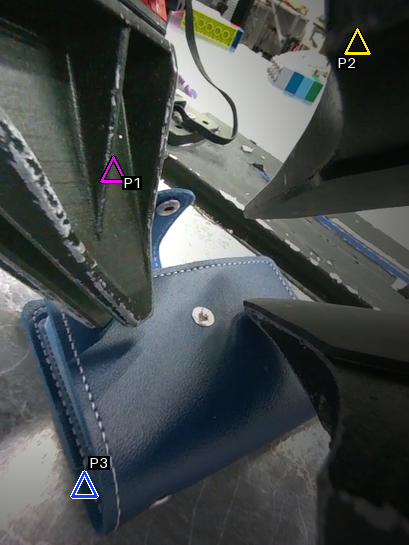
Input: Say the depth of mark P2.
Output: 3.1 centimeters.
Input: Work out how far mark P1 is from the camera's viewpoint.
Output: 9.8 centimeters.
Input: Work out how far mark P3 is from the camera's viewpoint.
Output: 9.9 centimeters.
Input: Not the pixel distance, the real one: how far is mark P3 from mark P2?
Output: 11.2 centimeters.
